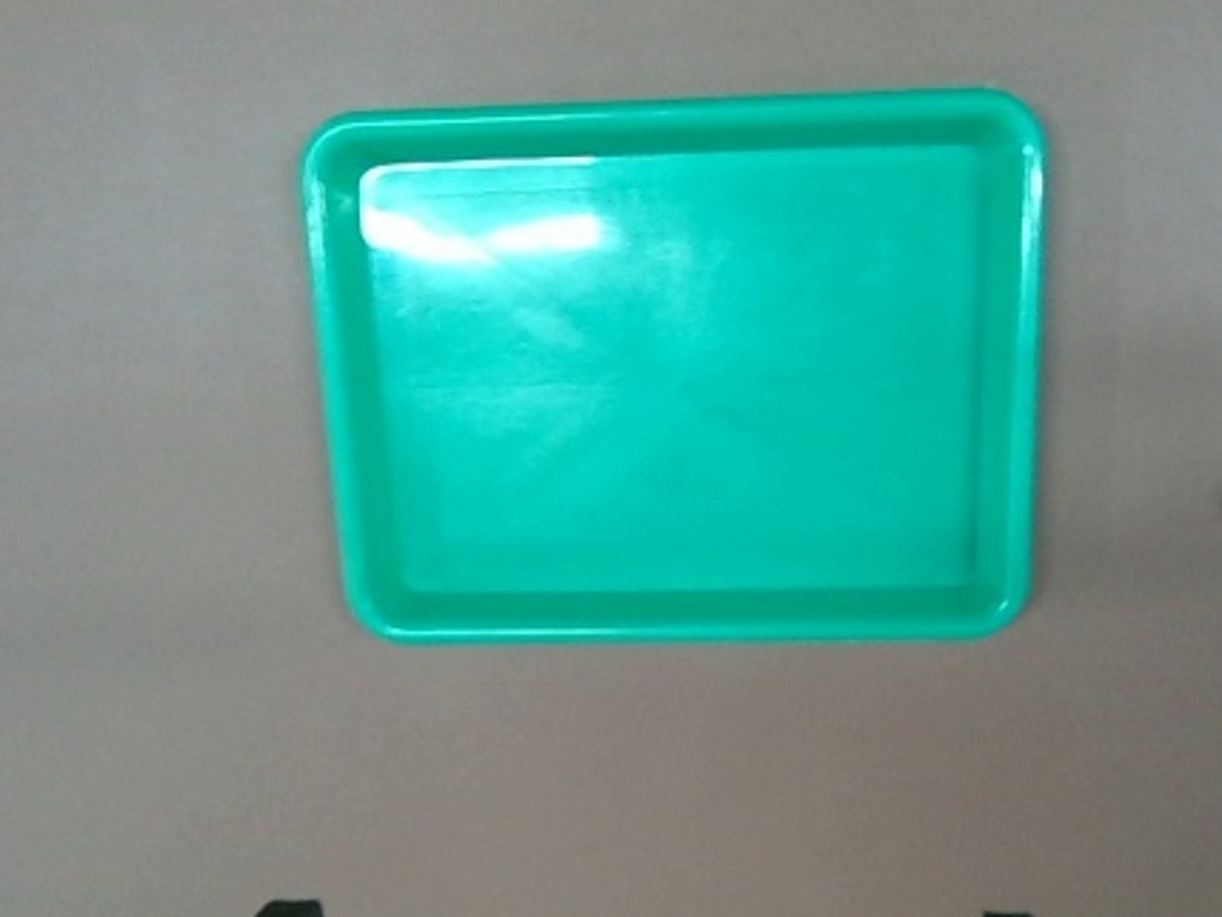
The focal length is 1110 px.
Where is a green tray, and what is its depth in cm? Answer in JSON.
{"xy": [678, 367], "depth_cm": 53.9}
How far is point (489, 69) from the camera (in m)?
0.510
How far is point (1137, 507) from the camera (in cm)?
54.9
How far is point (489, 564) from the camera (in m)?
0.569
